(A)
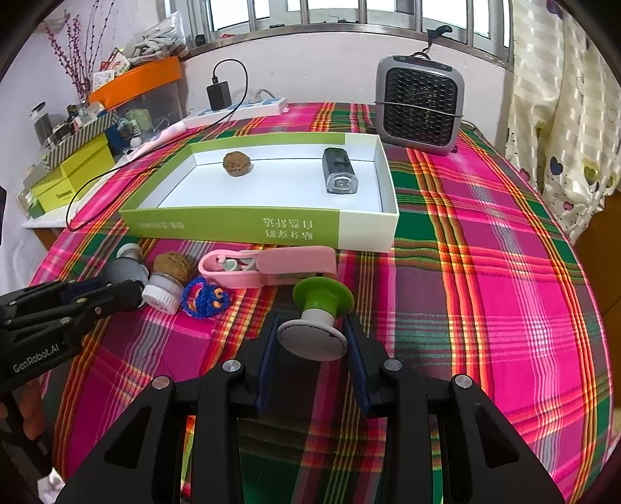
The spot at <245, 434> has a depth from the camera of 3.7 inches.
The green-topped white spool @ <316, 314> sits 4.3 inches from the camera.
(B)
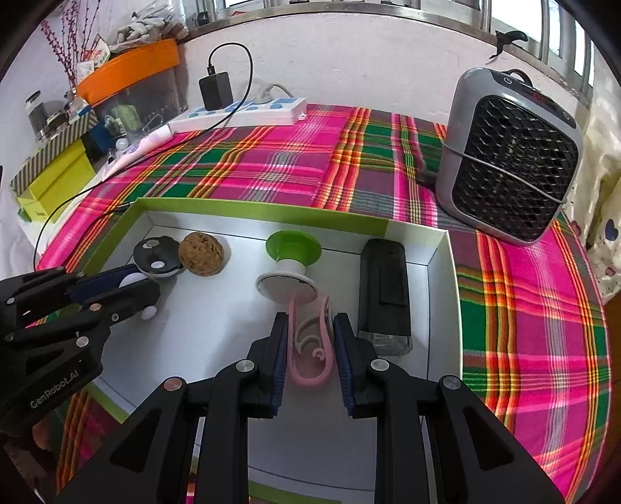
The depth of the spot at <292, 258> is 5.0 inches.
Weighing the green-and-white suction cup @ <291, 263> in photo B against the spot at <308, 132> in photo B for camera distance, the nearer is the green-and-white suction cup @ <291, 263> in photo B.
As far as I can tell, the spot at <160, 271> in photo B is 5.5 inches from the camera.
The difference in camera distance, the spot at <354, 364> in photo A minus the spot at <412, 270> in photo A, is -2.7 inches.
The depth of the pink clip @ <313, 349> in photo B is 4.2 inches.
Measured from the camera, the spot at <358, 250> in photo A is 6.5 inches away.
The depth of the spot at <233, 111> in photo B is 11.9 inches.
